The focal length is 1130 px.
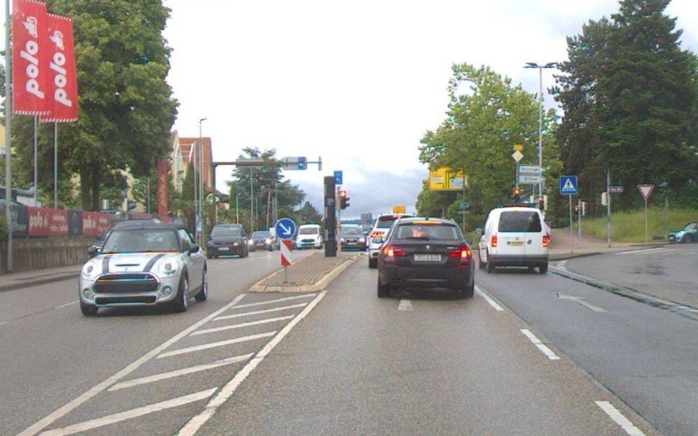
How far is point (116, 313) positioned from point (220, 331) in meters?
4.90

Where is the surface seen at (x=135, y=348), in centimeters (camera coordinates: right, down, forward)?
(-257, 150, 1387)

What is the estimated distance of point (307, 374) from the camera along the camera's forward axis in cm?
1097

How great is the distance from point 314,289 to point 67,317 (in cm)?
546

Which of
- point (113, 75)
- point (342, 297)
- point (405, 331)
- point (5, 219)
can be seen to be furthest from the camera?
point (113, 75)

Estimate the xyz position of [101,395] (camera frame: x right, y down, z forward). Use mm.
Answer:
(-2177, 1490, 10156)

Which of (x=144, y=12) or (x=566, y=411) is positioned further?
(x=144, y=12)

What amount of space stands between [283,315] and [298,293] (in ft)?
16.7

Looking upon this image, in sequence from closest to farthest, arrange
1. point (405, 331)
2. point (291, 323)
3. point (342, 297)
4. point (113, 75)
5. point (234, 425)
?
point (234, 425)
point (405, 331)
point (291, 323)
point (342, 297)
point (113, 75)

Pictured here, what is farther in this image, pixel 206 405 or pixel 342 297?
pixel 342 297

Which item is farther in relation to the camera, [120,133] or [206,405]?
[120,133]

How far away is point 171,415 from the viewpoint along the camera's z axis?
887cm

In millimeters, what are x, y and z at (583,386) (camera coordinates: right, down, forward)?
(2156, 1474, 10225)

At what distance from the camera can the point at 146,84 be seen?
6889 cm

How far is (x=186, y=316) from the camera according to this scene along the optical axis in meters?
18.4

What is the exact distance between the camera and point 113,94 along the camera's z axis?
6853cm

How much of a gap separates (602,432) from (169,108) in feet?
211

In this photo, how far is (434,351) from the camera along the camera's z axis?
506 inches

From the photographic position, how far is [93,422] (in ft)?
28.7

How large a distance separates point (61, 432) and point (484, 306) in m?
11.5

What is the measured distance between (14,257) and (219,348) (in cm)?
2416

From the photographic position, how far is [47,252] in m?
40.4

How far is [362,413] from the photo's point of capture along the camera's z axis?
28.8 ft
